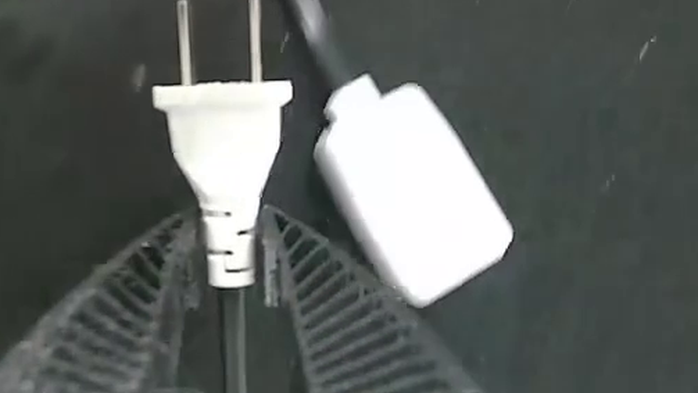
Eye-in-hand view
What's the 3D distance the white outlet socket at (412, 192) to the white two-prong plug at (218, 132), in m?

Roughly 0.062 meters.

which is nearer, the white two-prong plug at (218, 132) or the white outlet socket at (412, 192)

The white two-prong plug.

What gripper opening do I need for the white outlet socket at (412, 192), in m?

Roughly 0.035 meters.

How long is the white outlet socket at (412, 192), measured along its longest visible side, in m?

Roughly 0.057 meters.

